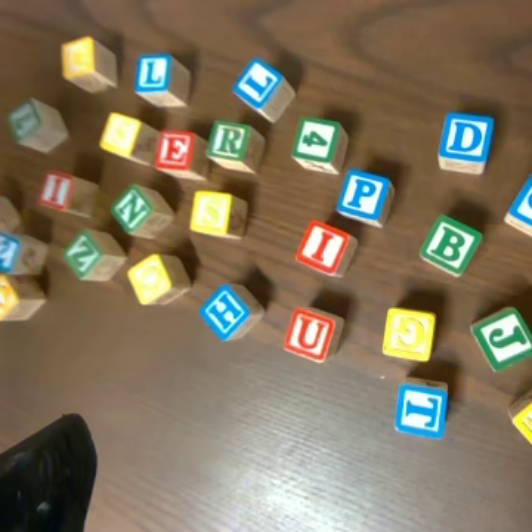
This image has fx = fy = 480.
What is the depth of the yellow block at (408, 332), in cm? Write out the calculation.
Physical size ≈ 3.0 cm
Edges: (405, 357), (412, 310)
Size in the image = √((412 − 405)² + (357 − 310)²) = 48 px
Distance = focal length × physical size ÷ size in the image = 480 × 3.0 ÷ 48 = 30.0 cm
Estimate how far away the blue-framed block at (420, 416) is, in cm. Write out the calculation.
Physical size ≈ 3.2 cm
Edges: (418, 435), (425, 385)
Size in the image = √((425 − 418)² + (435 − 385)²) = 50 px
Distance = focal length × physical size ÷ size in the image = 480 × 3.2 ÷ 50 = 30.7 cm
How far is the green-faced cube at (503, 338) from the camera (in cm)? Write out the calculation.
Physical size ≈ 3.2 cm
Edges: (492, 315), (516, 363)
Size in the image = √((516 − 492)² + (363 − 315)²) = 54 px
Distance = focal length × physical size ÷ size in the image = 480 × 3.2 ÷ 54 = 28.4 cm
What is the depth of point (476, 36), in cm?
34.1
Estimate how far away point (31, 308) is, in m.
0.420
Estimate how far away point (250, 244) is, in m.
0.376
